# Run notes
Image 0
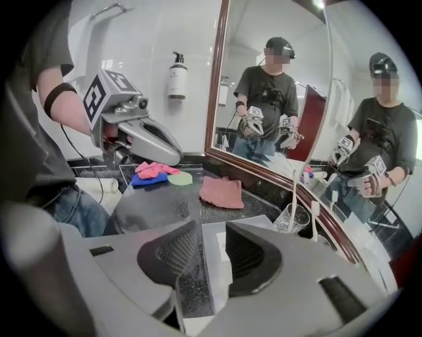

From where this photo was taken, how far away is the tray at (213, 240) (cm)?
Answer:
19.5
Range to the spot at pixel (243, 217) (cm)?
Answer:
29.7
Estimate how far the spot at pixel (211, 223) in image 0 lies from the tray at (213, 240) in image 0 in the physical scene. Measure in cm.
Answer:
8.2
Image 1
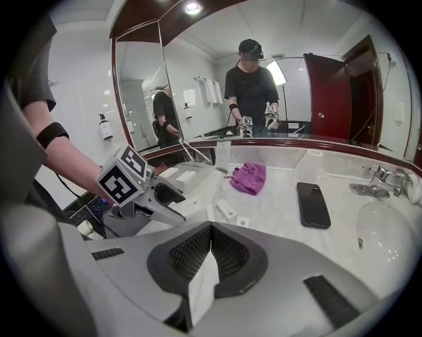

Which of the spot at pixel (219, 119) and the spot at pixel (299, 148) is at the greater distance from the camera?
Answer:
spot at pixel (219, 119)
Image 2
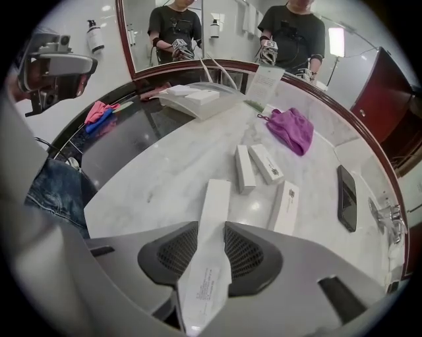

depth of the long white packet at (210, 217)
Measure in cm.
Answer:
11.1
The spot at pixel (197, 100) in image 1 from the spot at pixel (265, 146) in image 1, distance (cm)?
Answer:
114.6
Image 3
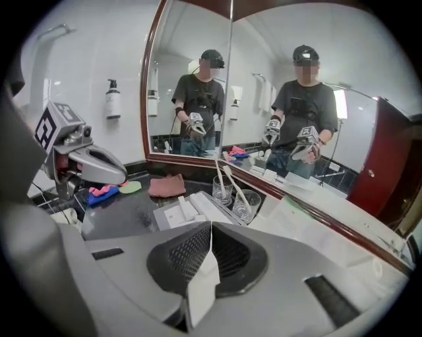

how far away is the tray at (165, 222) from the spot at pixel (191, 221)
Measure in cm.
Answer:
7.2
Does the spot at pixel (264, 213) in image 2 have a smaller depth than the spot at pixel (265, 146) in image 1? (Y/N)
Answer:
Y
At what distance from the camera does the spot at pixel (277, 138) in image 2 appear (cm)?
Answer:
20.3
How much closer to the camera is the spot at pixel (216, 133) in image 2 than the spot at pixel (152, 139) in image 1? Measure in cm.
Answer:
144.1
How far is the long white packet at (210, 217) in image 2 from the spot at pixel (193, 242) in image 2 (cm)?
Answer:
3.5
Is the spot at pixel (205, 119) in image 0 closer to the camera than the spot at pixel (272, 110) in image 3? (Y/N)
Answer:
Y
